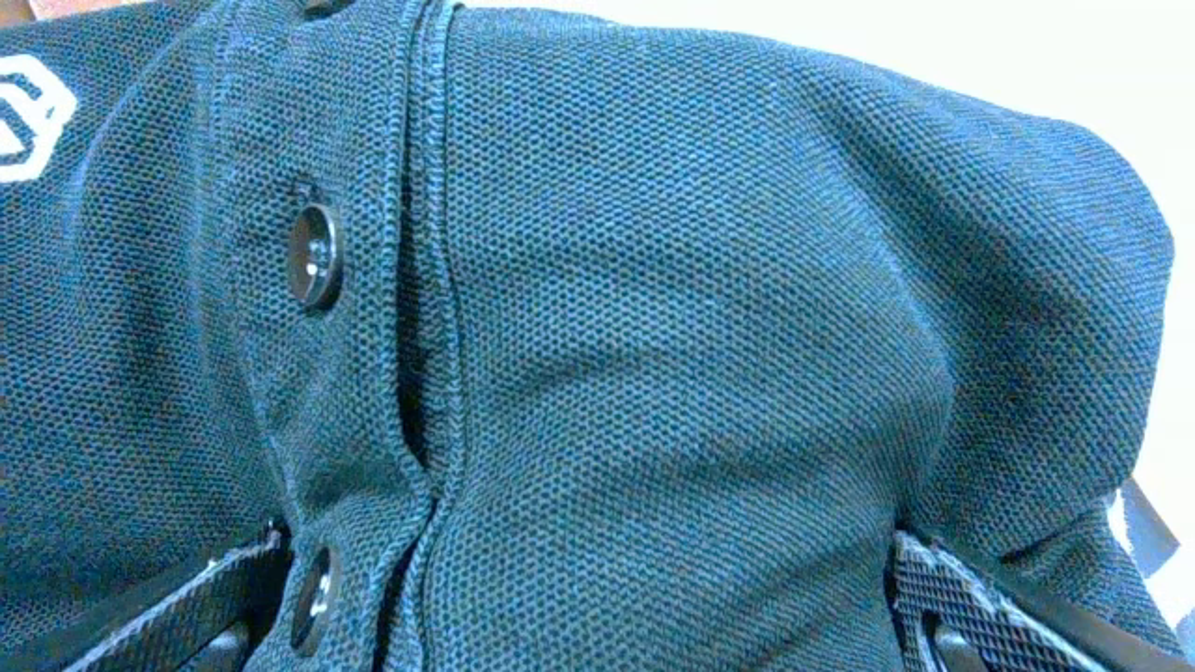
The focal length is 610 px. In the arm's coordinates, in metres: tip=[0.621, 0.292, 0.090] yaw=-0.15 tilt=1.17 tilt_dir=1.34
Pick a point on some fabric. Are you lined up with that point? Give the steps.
Fabric: pixel (740, 325)
Spot straight below the gripper: (592, 552)
Offset right in the image: about 0.009 m
Offset up in the image: about 0.012 m
Image right, in the arm's axes = (cos(yaw), sin(yaw)) = (cos(-0.15), sin(-0.15)) = (0.989, -0.149)
Image up, in the arm's axes = (-sin(yaw), cos(yaw)) = (0.149, 0.989)
Move = offset right * image right + offset up * image up = 0.009 * (0.989, -0.149) + 0.012 * (0.149, 0.989) = (0.011, 0.011) m
Goal = tip + move = (0.621, 0.292) + (0.011, 0.011) = (0.632, 0.303) m
Distance to move = sqrt(0.011^2 + 0.011^2) = 0.016 m
Lined up (within 0.02 m)? 0.016 < 0.02, so yes
